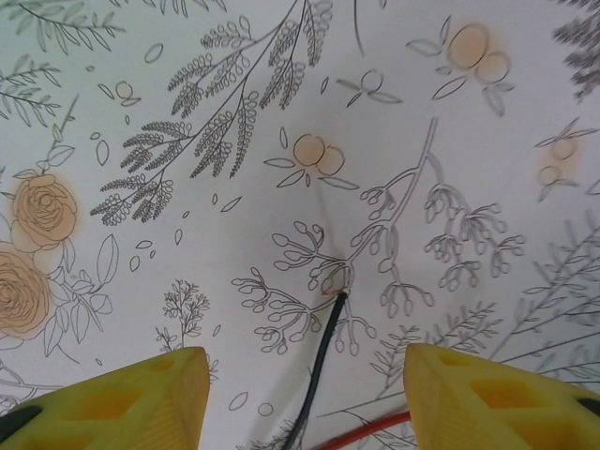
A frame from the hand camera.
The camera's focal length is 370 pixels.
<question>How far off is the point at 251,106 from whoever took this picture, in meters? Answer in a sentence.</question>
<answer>From the viewpoint of this photo, the point at 251,106 is 0.122 meters away.</answer>
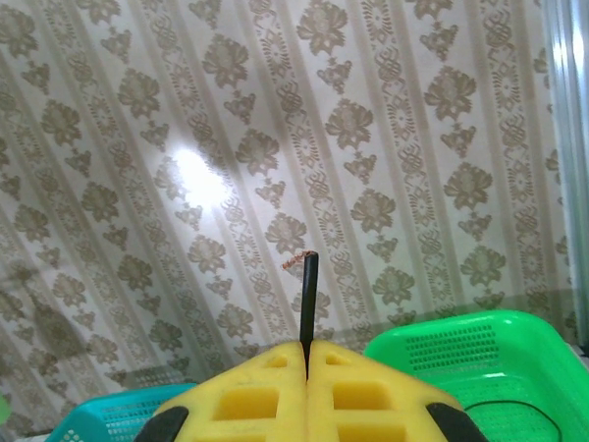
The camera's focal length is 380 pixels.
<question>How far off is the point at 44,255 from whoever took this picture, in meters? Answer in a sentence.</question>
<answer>From the viewpoint of this photo, the point at 44,255 is 0.684 meters away.</answer>
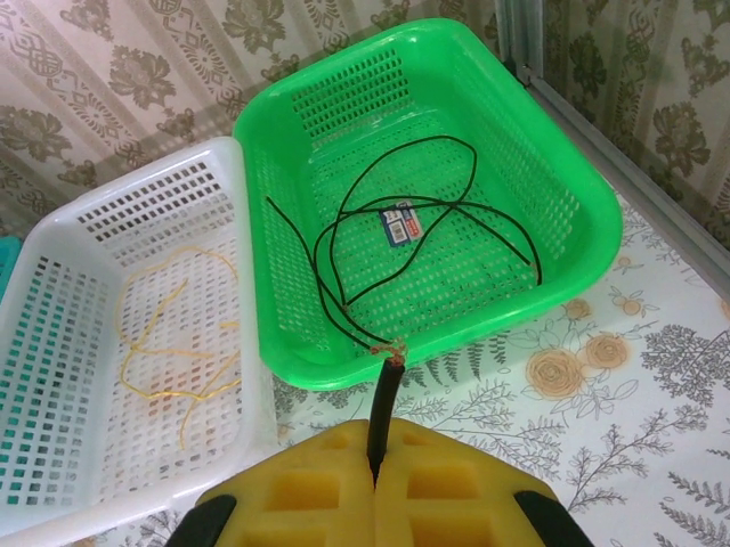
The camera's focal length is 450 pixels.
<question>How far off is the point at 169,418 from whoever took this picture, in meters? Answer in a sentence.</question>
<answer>From the viewpoint of this photo, the point at 169,418 is 0.415 meters away.</answer>
